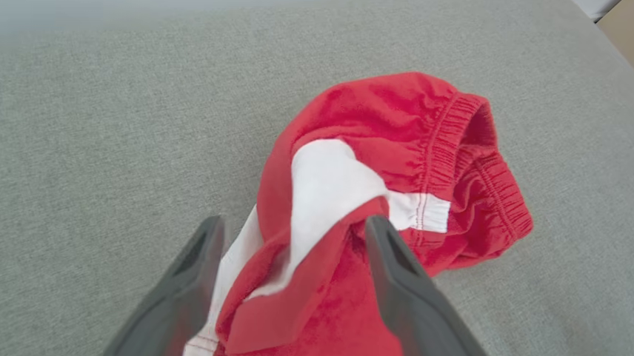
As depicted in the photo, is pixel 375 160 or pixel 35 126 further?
pixel 35 126

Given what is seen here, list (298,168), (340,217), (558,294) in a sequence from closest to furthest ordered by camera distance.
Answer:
(340,217)
(298,168)
(558,294)

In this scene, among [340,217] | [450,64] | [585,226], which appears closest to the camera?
[340,217]

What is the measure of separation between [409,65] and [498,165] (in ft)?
0.460

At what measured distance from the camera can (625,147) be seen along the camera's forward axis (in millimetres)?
379

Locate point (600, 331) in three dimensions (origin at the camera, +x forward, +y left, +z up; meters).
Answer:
(0.271, -0.210, -0.114)

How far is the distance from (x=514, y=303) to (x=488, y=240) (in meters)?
0.061

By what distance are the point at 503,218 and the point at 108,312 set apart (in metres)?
0.230

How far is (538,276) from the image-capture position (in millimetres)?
268

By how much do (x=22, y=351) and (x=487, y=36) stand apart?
1.528ft

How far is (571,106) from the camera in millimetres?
380

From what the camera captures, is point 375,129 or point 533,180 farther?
point 533,180

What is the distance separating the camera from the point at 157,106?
0.242 meters

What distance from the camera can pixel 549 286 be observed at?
0.268 metres

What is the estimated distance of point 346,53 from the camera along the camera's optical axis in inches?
12.52

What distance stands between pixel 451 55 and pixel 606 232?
206 mm

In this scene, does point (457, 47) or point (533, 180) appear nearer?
point (533, 180)

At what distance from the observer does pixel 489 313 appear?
24.3cm

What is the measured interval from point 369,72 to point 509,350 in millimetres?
228

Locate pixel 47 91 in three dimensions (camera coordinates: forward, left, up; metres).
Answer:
(0.228, 0.180, 0.058)

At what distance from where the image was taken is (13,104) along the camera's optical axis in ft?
0.710

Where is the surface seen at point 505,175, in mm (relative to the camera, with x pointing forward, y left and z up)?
(230, -116, 1)

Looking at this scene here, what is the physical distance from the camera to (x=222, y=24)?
303 mm
